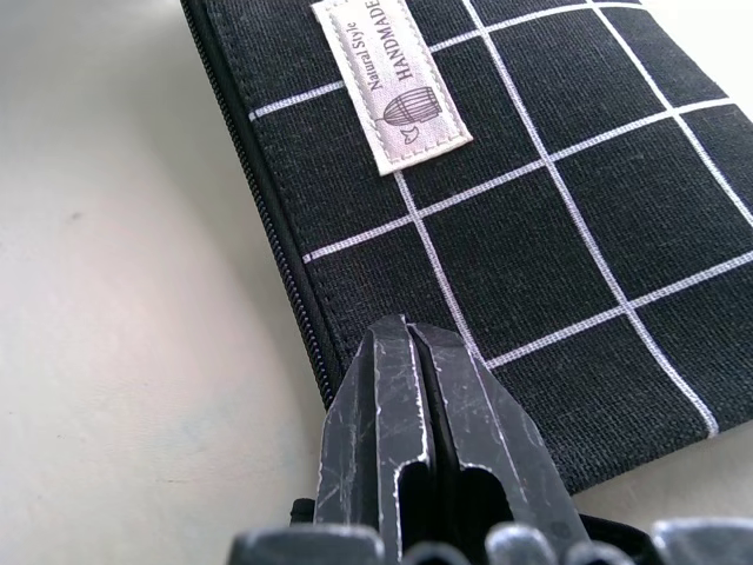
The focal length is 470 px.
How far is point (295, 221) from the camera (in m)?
0.116
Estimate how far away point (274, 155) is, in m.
0.120
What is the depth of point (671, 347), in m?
0.105
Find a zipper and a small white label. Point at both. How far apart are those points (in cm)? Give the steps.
Zipper: pixel (280, 256), depth ≈ 11.6 cm
Small white label: pixel (406, 105), depth ≈ 12.2 cm
Gap across the image ≈ 5.1 cm
Depth gap = 12.2 - 11.6 = 0.6 cm
Distance = √(gap across the image² + depth gap²) = √(5.1² + 0.6²) = 5.1 cm
